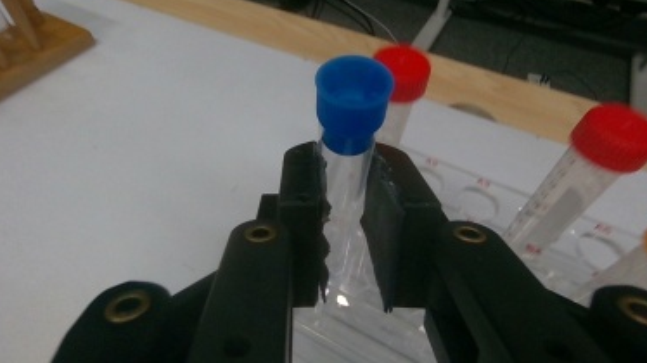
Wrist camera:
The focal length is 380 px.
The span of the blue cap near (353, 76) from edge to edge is 0.5 inches.
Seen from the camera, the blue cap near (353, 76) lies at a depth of 2.6 inches.
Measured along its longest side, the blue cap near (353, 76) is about 0.8 inches.
